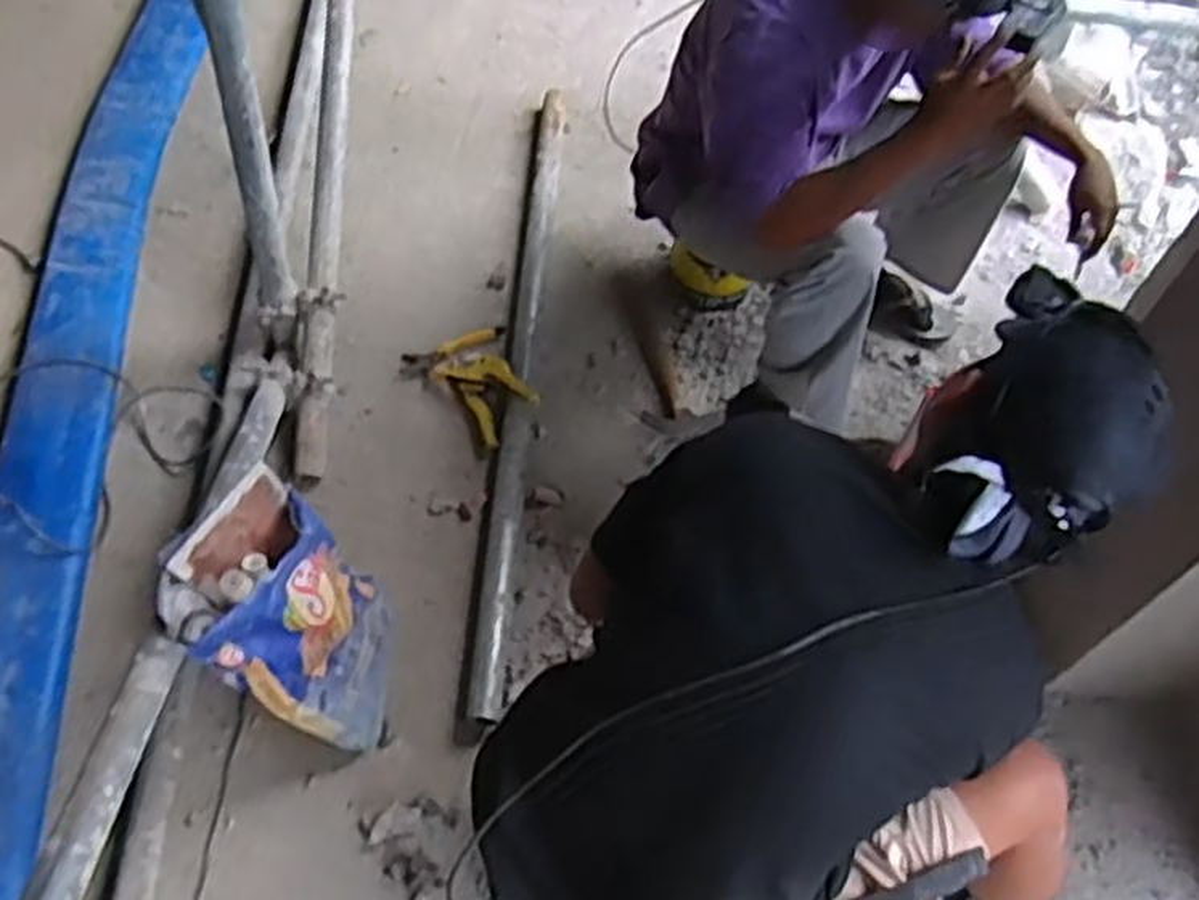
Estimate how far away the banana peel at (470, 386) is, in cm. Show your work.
Edges: (404, 353), (498, 447)
True size: about 22.6 cm
Apparent size = sqrt((498 - 404)^2 + (447 - 353)^2) = 133 px
Focal length: about 1050 px
Depth = focal length * true size / apparent size = 1050 * 22.6 / 133 = 178.4 cm
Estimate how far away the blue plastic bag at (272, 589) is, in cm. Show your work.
Edges: (174, 540), (378, 743)
True size: about 36.8 cm
Apparent size = sqrt((378 - 174)^2 + (743 - 540)^2) = 288 px
Depth = focal length * true size / apparent size = 1050 * 36.8 / 288 = 134.2 cm
